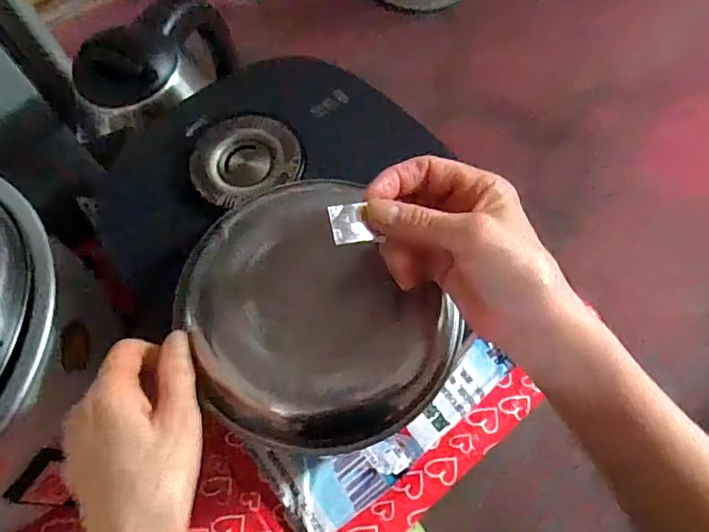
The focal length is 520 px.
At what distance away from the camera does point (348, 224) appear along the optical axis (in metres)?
0.283

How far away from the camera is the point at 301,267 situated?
1.062 feet

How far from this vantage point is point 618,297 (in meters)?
1.525

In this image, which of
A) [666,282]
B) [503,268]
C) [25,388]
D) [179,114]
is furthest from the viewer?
[666,282]

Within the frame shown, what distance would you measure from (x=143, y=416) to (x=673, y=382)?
1.590 meters

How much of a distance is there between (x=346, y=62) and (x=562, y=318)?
5.398 feet

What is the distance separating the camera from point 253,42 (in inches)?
66.83

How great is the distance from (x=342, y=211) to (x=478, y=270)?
0.078 meters

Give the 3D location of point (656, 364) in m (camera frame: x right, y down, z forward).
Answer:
(0.865, 0.283, 1.499)

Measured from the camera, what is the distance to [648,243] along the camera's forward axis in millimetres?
1416

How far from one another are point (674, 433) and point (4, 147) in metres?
0.684

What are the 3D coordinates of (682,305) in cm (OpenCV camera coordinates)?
(87.3, 10.6, 139.3)

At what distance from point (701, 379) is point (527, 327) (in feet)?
4.762

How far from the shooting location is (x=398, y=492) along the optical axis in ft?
1.759

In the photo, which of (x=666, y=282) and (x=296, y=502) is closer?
(x=296, y=502)

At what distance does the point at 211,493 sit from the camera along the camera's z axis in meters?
0.539

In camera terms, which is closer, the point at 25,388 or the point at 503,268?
the point at 503,268

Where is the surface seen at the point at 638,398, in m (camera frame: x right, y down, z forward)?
(0.146, 0.068, 0.269)

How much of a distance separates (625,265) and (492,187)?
1.381 m

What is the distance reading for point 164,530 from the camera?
9.84 inches

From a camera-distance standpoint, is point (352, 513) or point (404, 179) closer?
point (404, 179)

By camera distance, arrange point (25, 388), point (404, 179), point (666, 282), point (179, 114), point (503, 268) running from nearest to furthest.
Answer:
point (503, 268), point (404, 179), point (25, 388), point (179, 114), point (666, 282)

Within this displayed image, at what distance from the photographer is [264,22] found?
169.1cm
